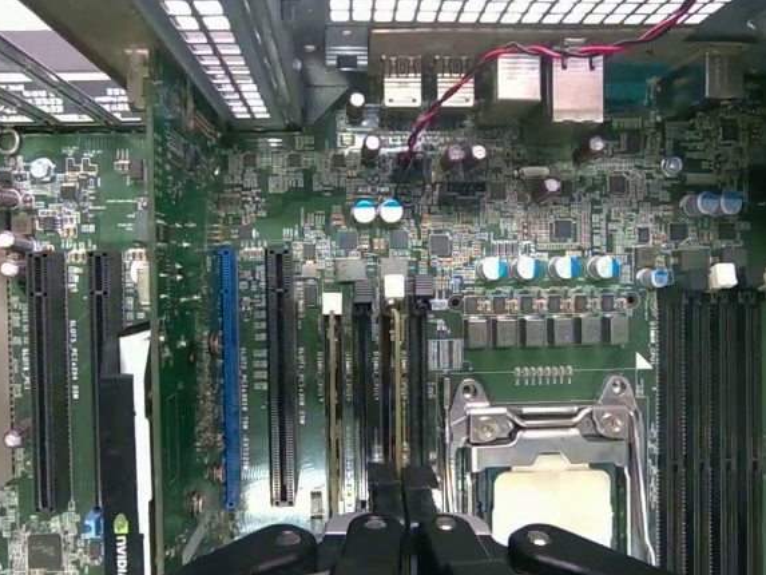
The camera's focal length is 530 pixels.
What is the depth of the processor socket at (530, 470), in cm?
19.4
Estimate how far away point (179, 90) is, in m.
0.137
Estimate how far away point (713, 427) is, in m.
0.197
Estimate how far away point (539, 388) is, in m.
0.196
